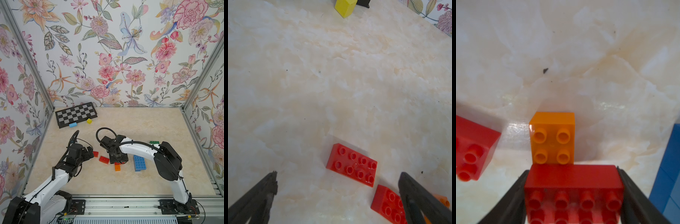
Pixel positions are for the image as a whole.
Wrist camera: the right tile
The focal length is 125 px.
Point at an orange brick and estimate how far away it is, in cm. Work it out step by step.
Location: (552, 138)
Opposite edges: (530, 137), (574, 138)
Apparent span = √((574 - 530)² + (138 - 137)²) = 44 px
Physical span ≈ 2.9 cm
Depth = focal length · physical span / apparent span = 125 · 2.9 / 44 = 8.2 cm
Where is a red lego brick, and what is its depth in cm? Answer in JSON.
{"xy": [574, 186], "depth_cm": 7.4}
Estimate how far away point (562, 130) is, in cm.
8.3
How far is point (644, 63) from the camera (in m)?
0.097
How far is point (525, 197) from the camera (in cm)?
7.4
